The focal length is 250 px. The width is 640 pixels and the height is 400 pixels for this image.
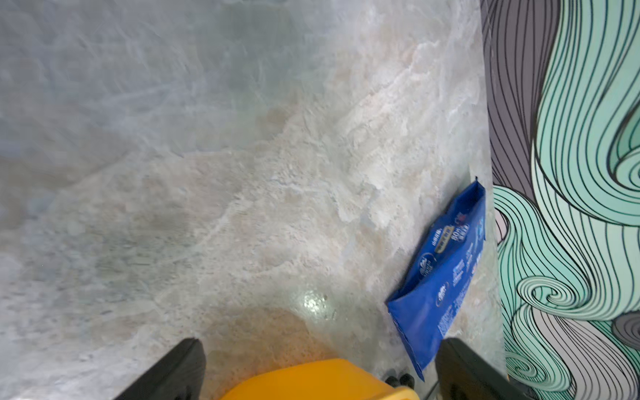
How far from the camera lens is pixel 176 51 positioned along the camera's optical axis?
119 mm

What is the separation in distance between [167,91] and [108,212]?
0.057 m

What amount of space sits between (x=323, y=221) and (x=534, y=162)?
0.441 m

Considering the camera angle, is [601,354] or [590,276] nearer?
[590,276]

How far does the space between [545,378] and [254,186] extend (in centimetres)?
99.0

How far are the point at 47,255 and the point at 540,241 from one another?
0.681 metres

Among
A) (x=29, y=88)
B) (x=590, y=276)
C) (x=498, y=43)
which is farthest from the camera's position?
(x=590, y=276)

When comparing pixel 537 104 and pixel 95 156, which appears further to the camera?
pixel 537 104

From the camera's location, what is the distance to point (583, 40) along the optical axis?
32.2 centimetres

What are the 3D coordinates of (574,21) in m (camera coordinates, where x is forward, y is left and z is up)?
(0.318, -0.319, 0.209)

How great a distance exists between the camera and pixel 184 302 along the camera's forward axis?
0.418ft

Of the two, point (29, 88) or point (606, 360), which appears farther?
point (606, 360)

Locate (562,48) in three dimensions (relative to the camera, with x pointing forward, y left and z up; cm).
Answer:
(33.6, -32.2, 18.8)

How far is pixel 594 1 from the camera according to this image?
30.1 centimetres

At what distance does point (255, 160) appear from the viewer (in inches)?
5.84

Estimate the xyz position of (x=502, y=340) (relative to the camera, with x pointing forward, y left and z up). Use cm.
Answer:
(63.7, -48.5, -34.9)

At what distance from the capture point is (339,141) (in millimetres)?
192

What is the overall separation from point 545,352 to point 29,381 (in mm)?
945

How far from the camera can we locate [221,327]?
14.1cm

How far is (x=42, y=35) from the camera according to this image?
0.092m

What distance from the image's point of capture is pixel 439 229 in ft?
0.929

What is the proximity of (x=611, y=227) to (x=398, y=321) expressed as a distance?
43.9cm

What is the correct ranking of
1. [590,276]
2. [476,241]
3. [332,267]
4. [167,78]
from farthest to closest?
[590,276] > [476,241] > [332,267] > [167,78]
